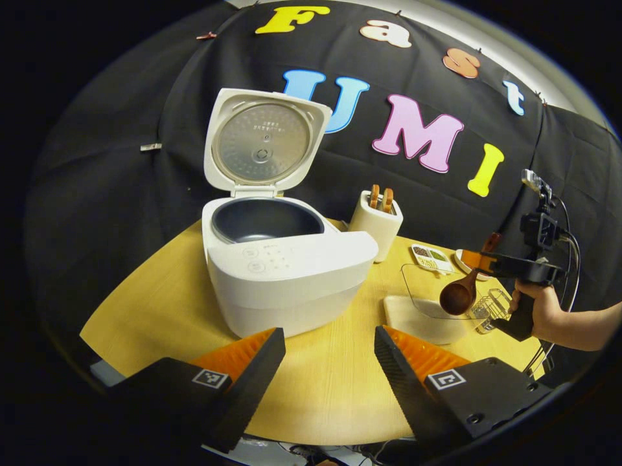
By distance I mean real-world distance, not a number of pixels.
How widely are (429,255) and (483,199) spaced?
19.41 inches

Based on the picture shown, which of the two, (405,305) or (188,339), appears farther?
(405,305)

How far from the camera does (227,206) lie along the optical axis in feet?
1.24

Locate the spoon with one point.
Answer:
(462, 290)

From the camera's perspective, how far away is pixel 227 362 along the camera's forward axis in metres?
0.09

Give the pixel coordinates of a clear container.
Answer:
(429, 305)

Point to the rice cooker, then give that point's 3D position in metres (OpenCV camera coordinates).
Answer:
[284, 265], at (-0.027, 0.037, 0.206)

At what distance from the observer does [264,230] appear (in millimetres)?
463

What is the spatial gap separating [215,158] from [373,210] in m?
0.40

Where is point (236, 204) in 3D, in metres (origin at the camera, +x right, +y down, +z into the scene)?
(-0.152, -0.065, 0.401)

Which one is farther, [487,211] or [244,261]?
[487,211]

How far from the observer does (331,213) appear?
841 millimetres

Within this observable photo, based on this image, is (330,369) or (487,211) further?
(487,211)

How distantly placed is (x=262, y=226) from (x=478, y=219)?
1.01 m

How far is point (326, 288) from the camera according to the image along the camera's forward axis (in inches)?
9.02

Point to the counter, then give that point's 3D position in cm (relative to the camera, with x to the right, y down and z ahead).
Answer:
[326,388], at (1.7, 26.4, 22.6)

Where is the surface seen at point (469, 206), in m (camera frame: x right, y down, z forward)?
(0.748, -0.147, 0.769)

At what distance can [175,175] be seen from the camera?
72.5 centimetres

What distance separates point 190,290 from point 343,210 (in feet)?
2.15

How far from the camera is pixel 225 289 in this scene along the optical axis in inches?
7.83

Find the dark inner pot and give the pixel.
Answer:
(266, 219)

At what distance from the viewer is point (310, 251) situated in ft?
0.77
